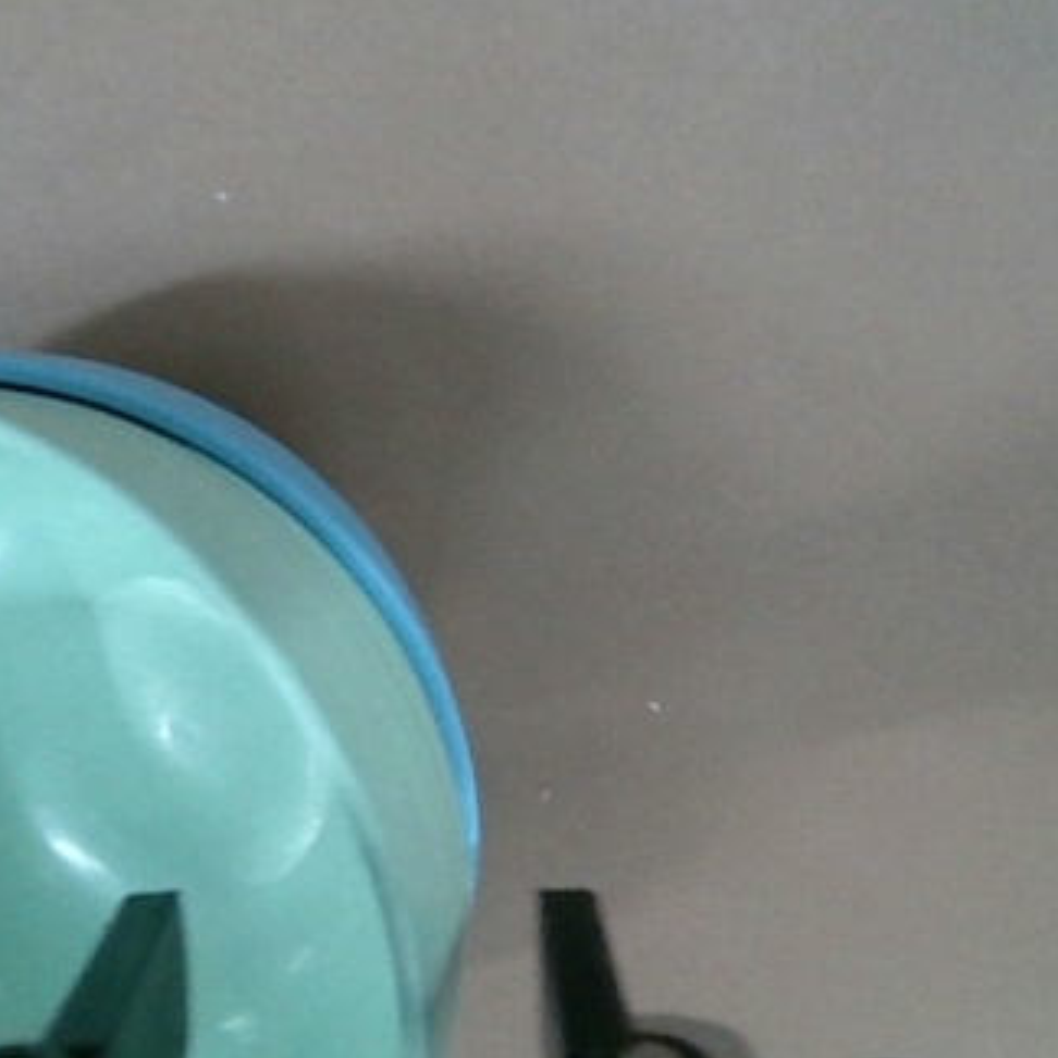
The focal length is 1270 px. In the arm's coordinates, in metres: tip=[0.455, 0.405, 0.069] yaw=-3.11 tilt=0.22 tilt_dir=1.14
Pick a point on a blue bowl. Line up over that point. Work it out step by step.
Blue bowl: pixel (373, 563)
Going straight down, the gripper lands at: (415, 708)
Gap right in the image ~ 0.002 m
Gap up in the image ~ 0.049 m
Image right, in the arm's axes = (cos(yaw), sin(yaw)) = (cos(-3.11), sin(-3.11)) = (-1.000, -0.032)
Image up, in the arm's axes = (-sin(yaw), cos(yaw)) = (0.032, -1.000)
Move = gap right * image right + gap up * image up = 0.002 * (-1.000, -0.032) + 0.049 * (0.032, -1.000) = (0.000, -0.049) m
Target = tip + move = (0.455, 0.405) + (0.000, -0.049) = (0.455, 0.356) m
Distance to move = sqrt(0.000**2 + (-0.049)**2) = 0.049 m
Lined up already (within 0.02 m)? 0.049 >= 0.02, so no
